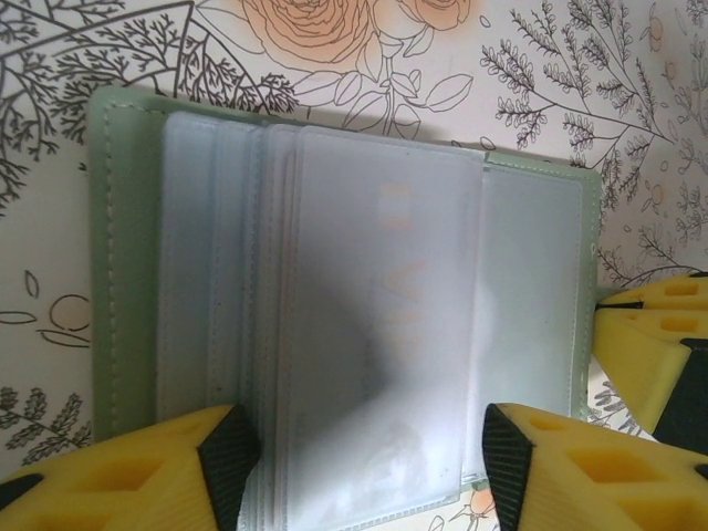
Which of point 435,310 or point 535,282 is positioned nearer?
point 435,310

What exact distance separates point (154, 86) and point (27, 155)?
0.088ft

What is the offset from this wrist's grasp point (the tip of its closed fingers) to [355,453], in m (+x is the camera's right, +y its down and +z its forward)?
(-0.002, 0.011, 0.011)

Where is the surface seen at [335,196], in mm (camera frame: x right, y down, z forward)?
(-5, -15, 96)

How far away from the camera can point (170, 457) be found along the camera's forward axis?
0.07 m

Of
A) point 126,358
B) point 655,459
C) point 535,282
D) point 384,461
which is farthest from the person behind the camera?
point 535,282

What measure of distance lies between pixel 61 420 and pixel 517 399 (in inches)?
4.93

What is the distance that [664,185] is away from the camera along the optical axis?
7.57 inches

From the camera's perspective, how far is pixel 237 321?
9.3cm

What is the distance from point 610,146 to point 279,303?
150 mm

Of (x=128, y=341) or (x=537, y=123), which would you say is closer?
(x=128, y=341)

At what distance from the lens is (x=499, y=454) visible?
85 mm

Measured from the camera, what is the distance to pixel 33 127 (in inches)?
3.07

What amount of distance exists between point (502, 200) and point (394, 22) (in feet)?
0.20

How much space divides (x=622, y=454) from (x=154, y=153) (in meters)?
0.10

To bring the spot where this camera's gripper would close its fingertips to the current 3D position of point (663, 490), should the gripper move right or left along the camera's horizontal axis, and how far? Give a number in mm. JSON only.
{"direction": "right", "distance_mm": 40}

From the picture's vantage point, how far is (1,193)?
7.6cm

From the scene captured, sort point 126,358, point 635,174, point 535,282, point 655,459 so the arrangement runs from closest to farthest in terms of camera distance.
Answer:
point 655,459 → point 126,358 → point 535,282 → point 635,174

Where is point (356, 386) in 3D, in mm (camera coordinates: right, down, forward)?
(0, 29, 103)

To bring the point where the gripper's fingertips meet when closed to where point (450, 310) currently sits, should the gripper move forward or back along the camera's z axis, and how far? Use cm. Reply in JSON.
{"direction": "forward", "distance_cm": 2.4}

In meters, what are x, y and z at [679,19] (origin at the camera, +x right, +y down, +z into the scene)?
(0.143, -0.109, 0.190)

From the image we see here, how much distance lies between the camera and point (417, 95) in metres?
0.12

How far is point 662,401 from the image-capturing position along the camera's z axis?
133mm

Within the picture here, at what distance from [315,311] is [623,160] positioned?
151 mm

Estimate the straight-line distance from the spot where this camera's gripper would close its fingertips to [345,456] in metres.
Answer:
0.01

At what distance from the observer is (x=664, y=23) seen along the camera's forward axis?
18.3cm

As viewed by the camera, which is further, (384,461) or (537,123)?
(537,123)
